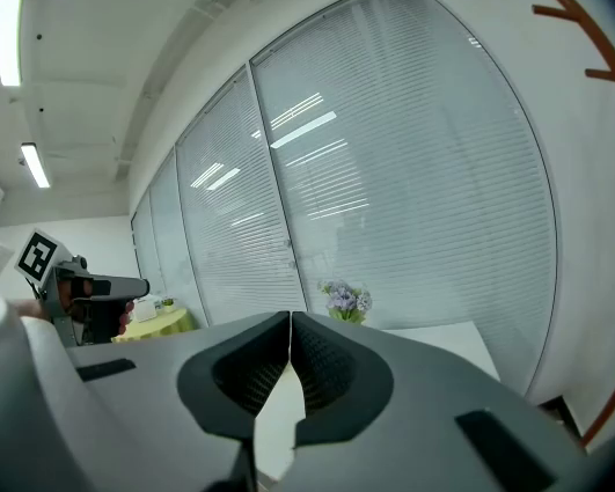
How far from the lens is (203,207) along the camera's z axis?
1.162 metres

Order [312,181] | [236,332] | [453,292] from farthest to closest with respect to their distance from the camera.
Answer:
[312,181] > [453,292] > [236,332]

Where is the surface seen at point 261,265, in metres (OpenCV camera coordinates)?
(-0.259, 0.113, 0.963)

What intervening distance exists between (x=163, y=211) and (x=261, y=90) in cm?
167.2

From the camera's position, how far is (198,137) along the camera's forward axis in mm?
1093

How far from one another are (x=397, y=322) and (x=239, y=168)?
1.124m

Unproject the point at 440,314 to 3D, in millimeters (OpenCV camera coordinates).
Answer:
(509, 268, 573)

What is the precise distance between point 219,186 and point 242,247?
1.452 feet

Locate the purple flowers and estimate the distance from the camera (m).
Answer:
(345, 299), 0.466 m

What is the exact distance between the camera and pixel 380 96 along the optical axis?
53.0 centimetres

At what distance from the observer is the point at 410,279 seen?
0.616 metres

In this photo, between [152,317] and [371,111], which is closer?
[371,111]

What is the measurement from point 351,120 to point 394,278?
2.141 ft

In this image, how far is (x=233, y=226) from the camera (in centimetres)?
102.2

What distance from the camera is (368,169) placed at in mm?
620

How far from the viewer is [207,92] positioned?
962 mm

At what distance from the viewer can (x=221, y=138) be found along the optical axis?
0.961 meters

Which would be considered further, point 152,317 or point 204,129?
point 152,317
